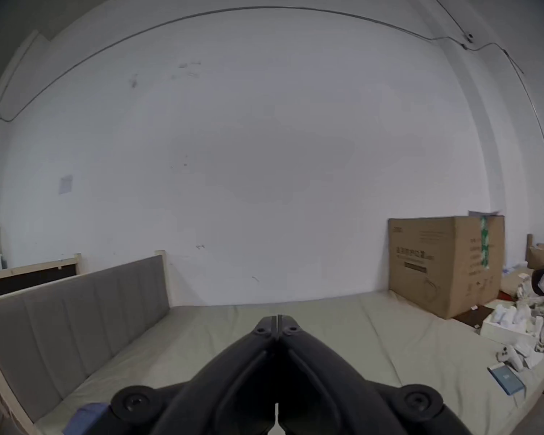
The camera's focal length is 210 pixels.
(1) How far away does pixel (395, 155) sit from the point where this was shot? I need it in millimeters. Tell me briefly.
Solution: Measured from the camera, pixel (395, 155) is 1294mm away.
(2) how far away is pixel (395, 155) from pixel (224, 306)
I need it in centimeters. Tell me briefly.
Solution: The real-world distance between pixel (224, 306) and pixel (395, 155) is approximately 157.0cm.
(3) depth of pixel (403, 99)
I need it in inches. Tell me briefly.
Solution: Pixel (403, 99) is at a depth of 51.6in.
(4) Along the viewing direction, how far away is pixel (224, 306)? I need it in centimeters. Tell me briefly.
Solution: Pixel (224, 306) is at a depth of 116.5cm.
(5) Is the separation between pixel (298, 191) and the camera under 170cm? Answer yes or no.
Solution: Yes.
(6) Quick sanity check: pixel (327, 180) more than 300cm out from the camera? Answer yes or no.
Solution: No.
